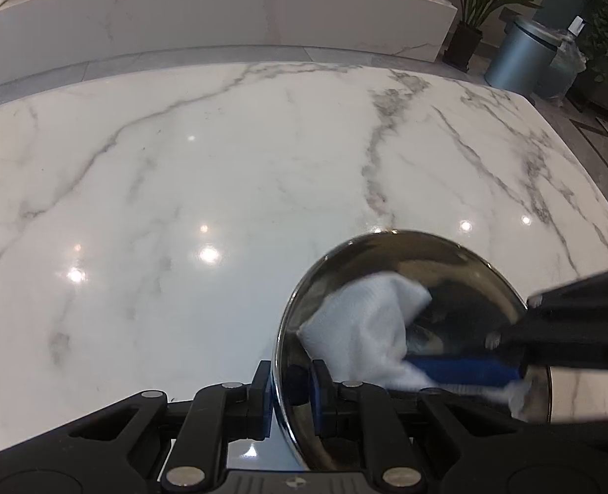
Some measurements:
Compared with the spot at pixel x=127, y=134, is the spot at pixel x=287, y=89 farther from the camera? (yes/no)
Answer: Yes.
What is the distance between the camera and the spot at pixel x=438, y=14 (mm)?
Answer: 1211mm.
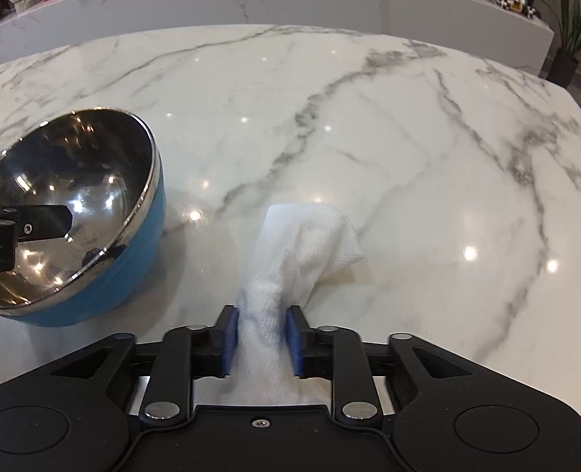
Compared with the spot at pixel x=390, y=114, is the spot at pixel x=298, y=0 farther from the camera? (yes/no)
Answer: Yes.
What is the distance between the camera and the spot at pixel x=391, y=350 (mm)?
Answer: 87mm.
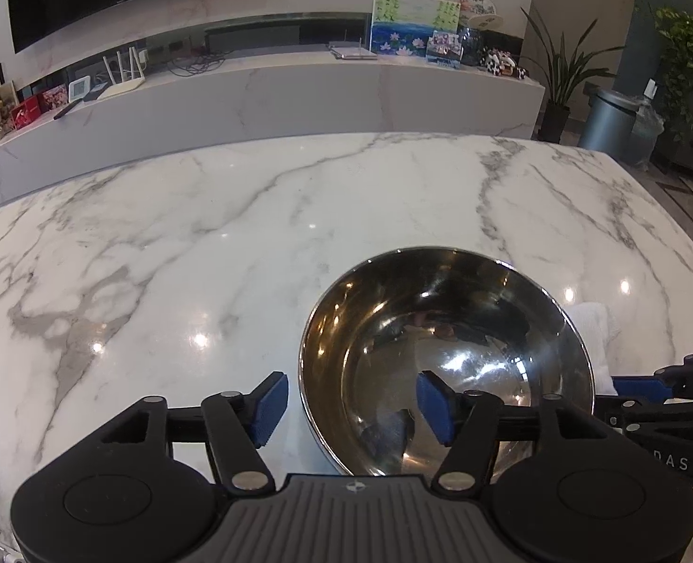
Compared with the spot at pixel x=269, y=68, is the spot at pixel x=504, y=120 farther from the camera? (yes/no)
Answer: Yes.
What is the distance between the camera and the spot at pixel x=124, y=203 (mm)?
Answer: 317mm.
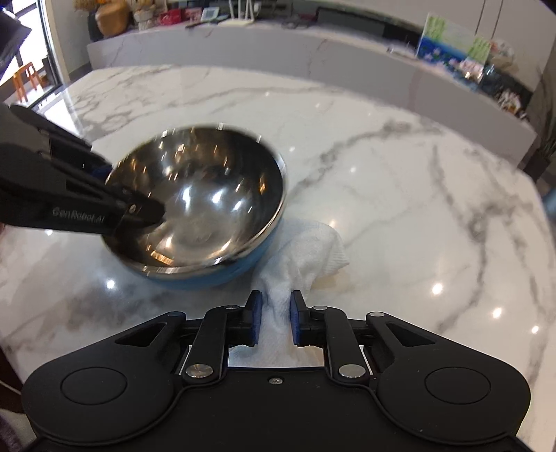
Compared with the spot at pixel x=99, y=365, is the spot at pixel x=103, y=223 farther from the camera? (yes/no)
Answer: Yes.
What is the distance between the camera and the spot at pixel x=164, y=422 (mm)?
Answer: 38mm.
